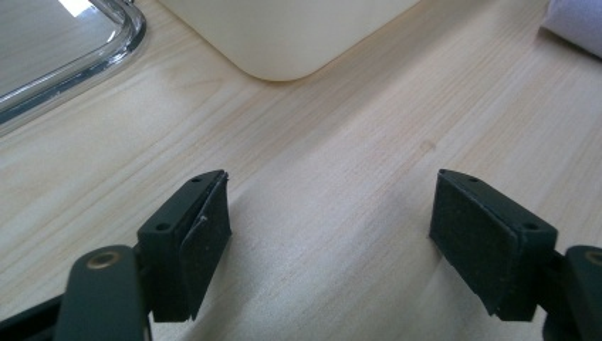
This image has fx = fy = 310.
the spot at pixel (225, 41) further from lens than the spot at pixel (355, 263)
yes

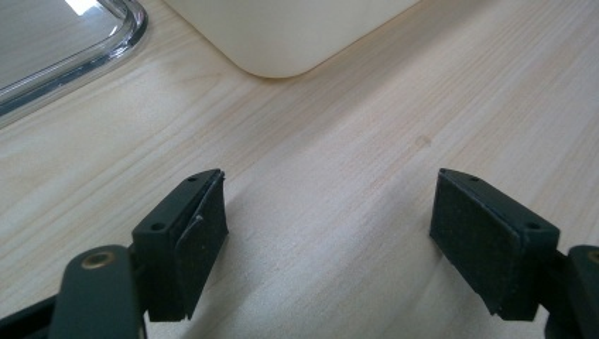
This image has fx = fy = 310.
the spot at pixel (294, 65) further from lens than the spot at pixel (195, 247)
yes

